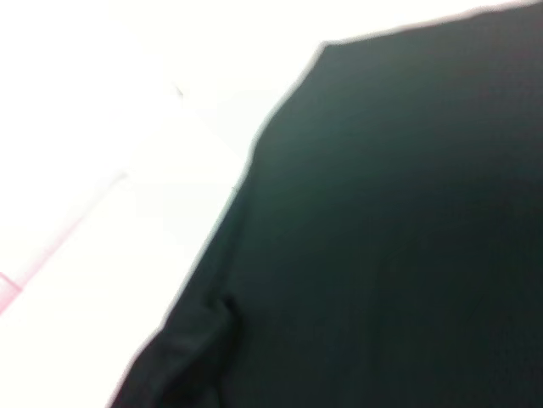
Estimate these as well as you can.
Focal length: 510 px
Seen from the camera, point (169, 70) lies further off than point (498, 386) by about 55.8 cm.
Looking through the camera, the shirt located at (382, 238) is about 41.8 cm away.
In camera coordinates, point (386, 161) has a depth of 48.1 cm.
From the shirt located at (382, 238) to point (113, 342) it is 28.3 cm.
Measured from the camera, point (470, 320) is 33.4 cm away.
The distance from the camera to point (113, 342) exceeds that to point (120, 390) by 6.7 cm.
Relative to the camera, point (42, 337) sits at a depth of 57.8 cm.
